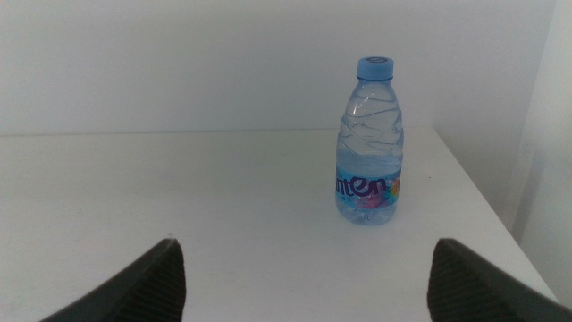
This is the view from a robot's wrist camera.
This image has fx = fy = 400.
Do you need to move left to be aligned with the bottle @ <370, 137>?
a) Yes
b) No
b
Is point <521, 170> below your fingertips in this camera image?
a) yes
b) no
b
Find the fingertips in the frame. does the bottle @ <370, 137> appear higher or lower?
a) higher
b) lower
a
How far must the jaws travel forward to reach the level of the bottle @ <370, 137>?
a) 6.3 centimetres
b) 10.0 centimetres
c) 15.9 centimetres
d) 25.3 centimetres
d
